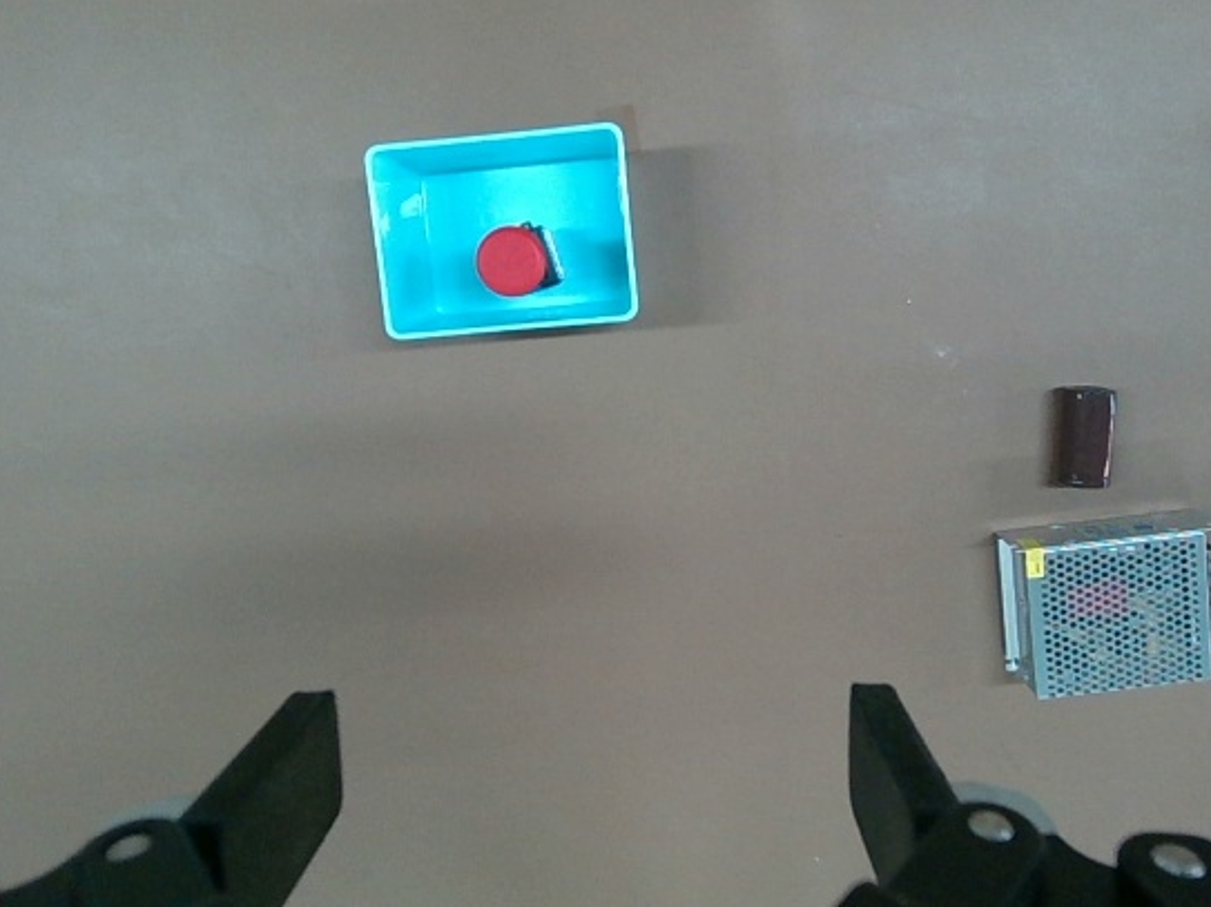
the red button at (x=509, y=255) breadth (millimeters) = 38
